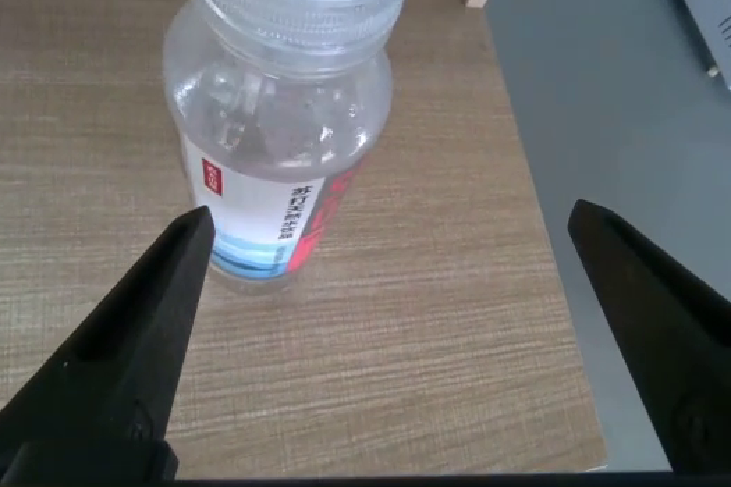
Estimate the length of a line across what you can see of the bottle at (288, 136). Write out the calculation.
Real size ~ 4.7 cm
Edge pixels: (180, 136), (378, 136)
Size in the image = 378 - 180 = 198 px
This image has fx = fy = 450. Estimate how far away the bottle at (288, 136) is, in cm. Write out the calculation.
Distance = focal length * real size / size in the image = 450 * 4.7 / 198 = 10.7 cm
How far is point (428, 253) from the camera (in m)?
0.278
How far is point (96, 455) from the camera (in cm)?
6.0
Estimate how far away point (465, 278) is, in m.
0.279
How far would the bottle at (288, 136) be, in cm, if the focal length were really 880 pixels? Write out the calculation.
Distance = focal length * real size / size in the image = 880 * 4.7 / 198 = 20.9 cm
